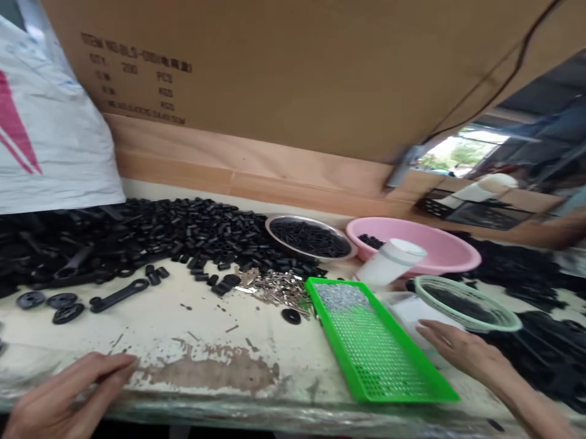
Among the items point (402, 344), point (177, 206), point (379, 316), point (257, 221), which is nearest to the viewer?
point (402, 344)

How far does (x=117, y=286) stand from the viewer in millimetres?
290

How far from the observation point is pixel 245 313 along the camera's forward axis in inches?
14.04

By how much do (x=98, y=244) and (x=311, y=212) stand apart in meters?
0.656

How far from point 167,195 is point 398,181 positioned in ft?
2.527

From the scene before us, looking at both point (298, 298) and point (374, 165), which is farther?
point (374, 165)

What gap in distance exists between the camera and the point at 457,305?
58.4 cm

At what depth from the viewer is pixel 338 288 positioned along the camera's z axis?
488 millimetres

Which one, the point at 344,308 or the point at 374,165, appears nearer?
the point at 344,308

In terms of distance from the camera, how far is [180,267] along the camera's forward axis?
389mm

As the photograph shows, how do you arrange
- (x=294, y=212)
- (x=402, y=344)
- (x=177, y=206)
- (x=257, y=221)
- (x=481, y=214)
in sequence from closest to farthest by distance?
(x=402, y=344) → (x=177, y=206) → (x=257, y=221) → (x=294, y=212) → (x=481, y=214)

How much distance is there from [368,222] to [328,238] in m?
0.222

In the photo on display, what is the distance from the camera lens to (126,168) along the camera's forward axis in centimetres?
54.5

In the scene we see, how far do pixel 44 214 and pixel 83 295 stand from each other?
23.1 centimetres

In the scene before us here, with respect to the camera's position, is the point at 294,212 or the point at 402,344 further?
the point at 294,212

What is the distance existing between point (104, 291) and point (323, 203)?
26.89 inches

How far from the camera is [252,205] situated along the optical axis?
2.243 feet

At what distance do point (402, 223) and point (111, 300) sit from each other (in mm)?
888

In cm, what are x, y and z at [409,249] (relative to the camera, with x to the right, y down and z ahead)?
(23.8, 8.4, 48.6)

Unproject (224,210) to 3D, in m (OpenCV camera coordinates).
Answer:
(-0.226, -0.041, 0.593)

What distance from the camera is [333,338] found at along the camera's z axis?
36.2cm

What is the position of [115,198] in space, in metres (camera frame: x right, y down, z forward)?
(-0.451, -0.073, 0.393)

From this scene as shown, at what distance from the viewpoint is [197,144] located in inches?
20.37
